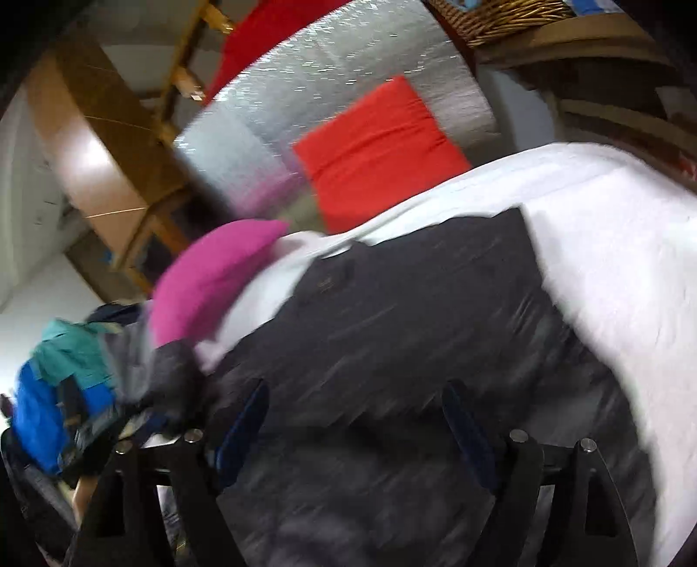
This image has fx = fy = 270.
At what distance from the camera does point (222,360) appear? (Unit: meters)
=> 0.432 meters
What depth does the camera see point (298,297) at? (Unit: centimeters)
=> 41.8 centimeters
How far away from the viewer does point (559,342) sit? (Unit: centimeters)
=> 12.4 centimeters
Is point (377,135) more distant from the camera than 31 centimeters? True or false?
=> true
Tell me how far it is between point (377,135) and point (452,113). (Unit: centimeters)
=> 25.6 centimeters
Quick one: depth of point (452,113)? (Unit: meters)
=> 0.578 meters
